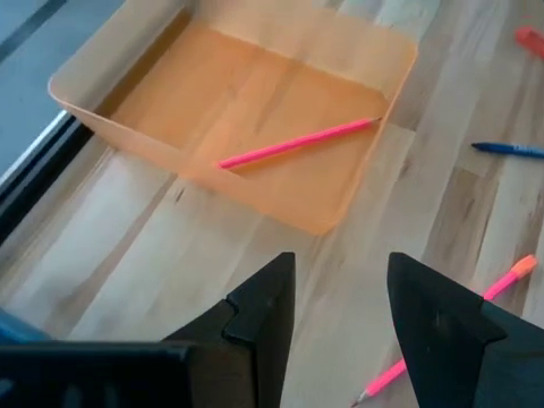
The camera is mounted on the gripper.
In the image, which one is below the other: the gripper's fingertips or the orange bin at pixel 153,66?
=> The gripper's fingertips.
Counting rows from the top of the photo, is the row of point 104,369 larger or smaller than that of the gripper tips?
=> Larger.
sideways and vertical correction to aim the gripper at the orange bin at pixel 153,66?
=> 7.1 inches to the left and 2.5 inches up.
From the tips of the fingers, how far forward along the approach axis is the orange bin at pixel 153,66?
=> 12.3 inches.
